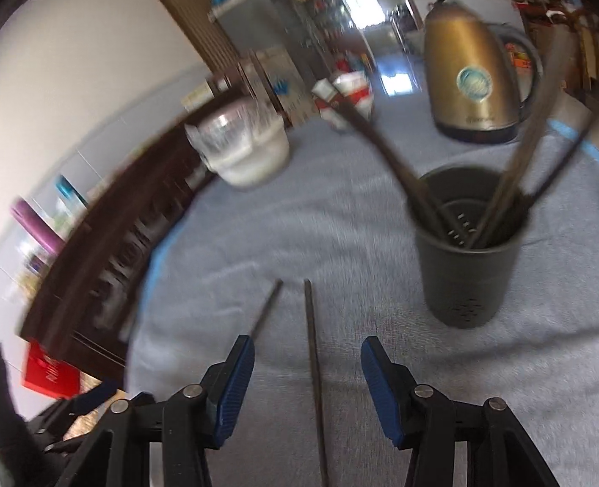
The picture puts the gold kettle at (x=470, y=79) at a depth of 25 centimeters.
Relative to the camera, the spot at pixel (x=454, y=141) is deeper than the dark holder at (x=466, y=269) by 23 centimeters.
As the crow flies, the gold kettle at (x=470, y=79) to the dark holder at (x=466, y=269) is 31 centimeters.
